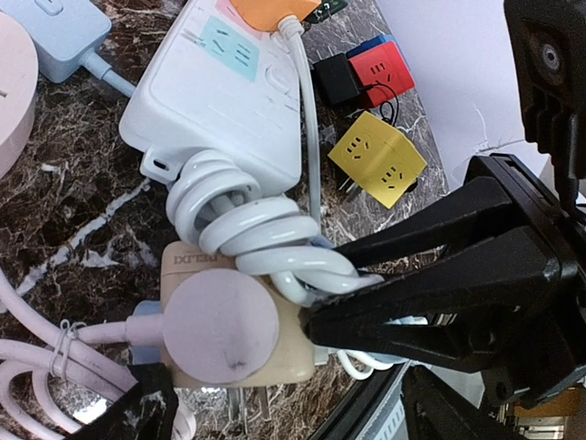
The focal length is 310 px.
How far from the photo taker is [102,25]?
0.427 ft

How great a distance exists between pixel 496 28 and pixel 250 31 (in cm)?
63.9

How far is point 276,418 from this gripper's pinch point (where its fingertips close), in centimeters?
14.6

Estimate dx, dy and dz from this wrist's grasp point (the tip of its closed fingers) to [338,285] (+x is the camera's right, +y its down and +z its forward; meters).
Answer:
(0.014, -0.034, 0.001)

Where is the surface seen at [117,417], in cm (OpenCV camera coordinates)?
(-4.2, 4.9, 6.0)

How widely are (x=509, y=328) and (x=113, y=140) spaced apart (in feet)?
0.689

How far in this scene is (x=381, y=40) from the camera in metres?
0.333

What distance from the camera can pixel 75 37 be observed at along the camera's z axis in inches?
4.72

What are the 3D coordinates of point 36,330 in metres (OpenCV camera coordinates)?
(-0.093, 0.041, 0.087)

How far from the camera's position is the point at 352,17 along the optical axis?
1.404 feet

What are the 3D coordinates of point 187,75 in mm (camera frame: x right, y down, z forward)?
(-39, -58, 113)

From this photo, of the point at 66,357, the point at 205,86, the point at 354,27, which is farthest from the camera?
the point at 354,27

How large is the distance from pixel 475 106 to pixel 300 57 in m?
0.603

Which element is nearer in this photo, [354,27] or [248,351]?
[248,351]

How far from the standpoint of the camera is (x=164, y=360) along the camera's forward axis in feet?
0.303

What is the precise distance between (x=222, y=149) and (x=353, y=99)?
0.232 metres

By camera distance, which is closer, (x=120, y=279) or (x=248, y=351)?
(x=248, y=351)

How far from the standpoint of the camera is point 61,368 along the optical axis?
8.1 cm

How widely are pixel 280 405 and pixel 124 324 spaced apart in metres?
0.162

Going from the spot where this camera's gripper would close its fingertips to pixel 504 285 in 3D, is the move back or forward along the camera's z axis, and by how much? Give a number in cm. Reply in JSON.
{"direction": "back", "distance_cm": 1.8}

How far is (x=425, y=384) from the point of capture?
0.075 metres

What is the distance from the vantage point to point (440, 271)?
8.6 cm

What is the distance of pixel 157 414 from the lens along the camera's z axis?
7.8 cm

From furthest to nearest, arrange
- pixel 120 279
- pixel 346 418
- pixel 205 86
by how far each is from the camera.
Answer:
pixel 346 418
pixel 120 279
pixel 205 86

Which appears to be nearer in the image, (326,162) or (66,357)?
(66,357)

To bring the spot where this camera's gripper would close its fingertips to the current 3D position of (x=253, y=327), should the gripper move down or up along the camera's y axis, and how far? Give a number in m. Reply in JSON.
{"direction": "up", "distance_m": 0.023}

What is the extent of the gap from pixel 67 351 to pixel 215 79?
0.400 feet
